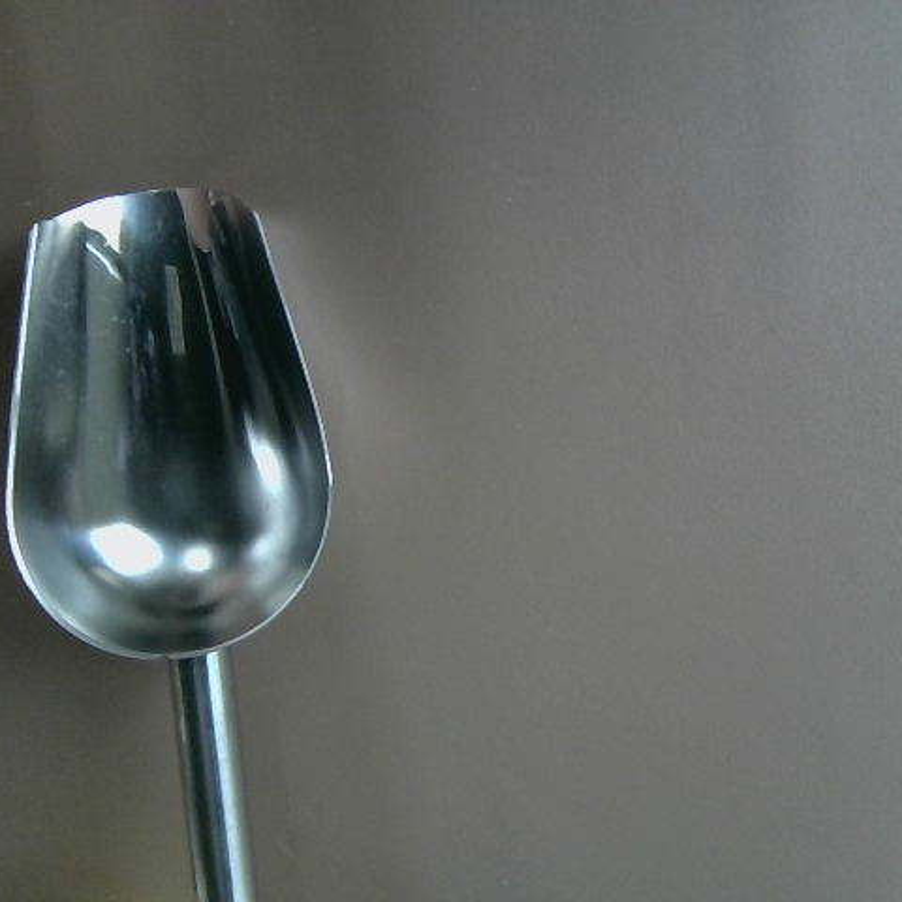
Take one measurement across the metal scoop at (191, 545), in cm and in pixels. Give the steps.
Actual size ≈ 9.0 cm
Edges: (12, 545), (320, 545)
Size in the image = 320 − 12 = 308 px
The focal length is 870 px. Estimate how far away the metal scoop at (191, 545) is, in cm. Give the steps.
Distance from the camera = focal length × actual size / size in the image = 870 × 9.0 / 308 = 25.4 cm
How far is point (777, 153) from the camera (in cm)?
29.9
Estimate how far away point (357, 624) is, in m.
0.32
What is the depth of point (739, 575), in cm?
32.3
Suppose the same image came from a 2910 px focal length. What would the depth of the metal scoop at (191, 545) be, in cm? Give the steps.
Distance from the camera = focal length × actual size / size in the image = 2910 × 9.0 / 308 = 85.0 cm
